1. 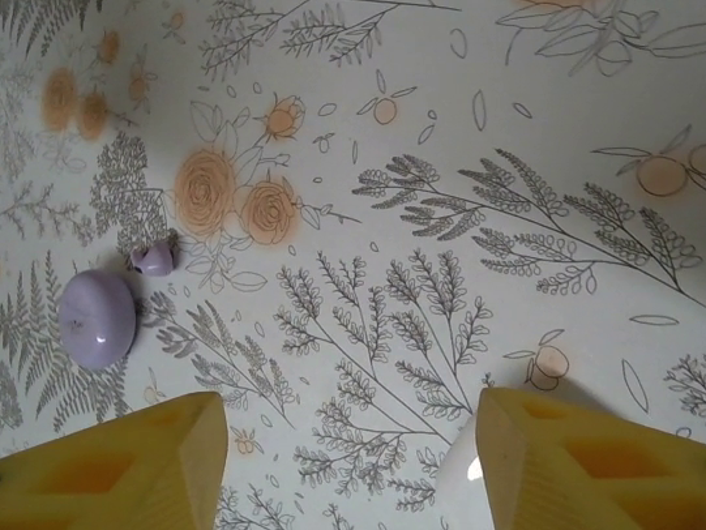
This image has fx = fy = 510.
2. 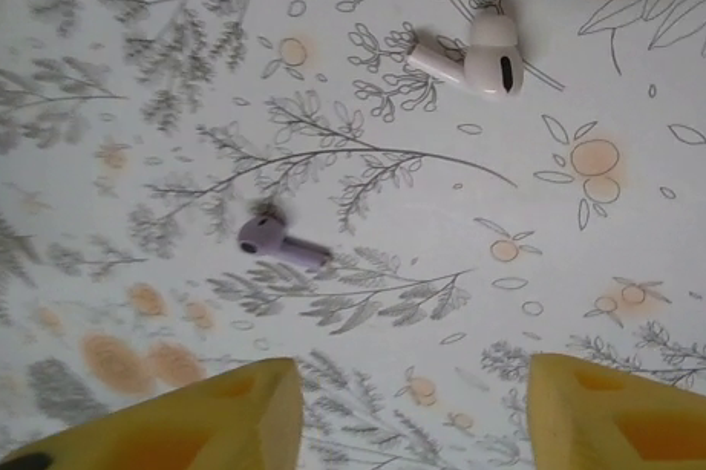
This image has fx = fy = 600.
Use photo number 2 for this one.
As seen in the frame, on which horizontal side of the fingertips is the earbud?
right

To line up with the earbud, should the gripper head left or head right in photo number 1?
left

